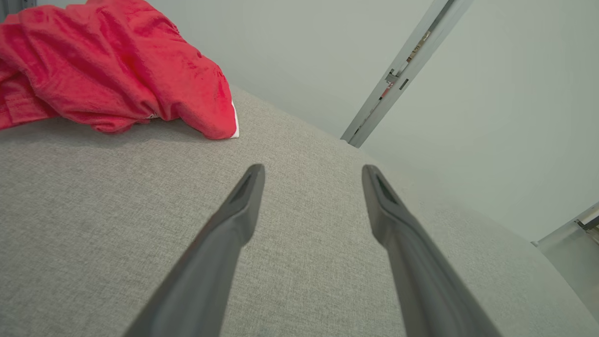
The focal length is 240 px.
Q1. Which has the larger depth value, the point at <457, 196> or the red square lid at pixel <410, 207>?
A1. I can't find the red square lid in this picture.

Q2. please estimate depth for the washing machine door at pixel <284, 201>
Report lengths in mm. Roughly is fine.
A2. I can't spot any washing machine door.

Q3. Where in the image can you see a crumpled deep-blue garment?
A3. I don't see the crumpled deep-blue garment anywhere in the frame.

